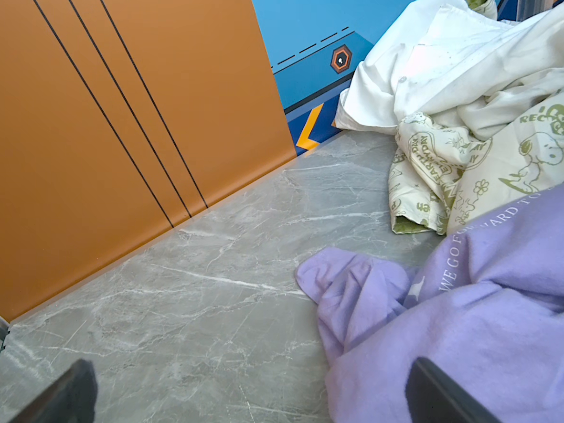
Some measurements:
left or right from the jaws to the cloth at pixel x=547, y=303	Right
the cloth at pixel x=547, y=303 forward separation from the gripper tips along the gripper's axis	11.0 centimetres
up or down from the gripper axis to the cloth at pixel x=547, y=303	Down
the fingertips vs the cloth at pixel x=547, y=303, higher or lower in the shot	Lower
